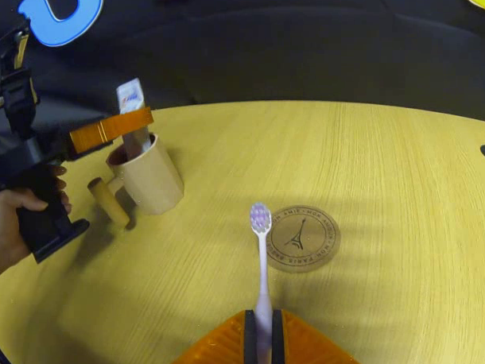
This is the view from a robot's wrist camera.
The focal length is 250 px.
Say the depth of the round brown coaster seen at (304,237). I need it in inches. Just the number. 10.5
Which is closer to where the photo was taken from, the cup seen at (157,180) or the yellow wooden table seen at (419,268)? yellow wooden table
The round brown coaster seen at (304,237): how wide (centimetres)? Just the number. 7.7
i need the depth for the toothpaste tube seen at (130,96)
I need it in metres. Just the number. 0.272
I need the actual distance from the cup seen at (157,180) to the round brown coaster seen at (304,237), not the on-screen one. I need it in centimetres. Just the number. 19.8
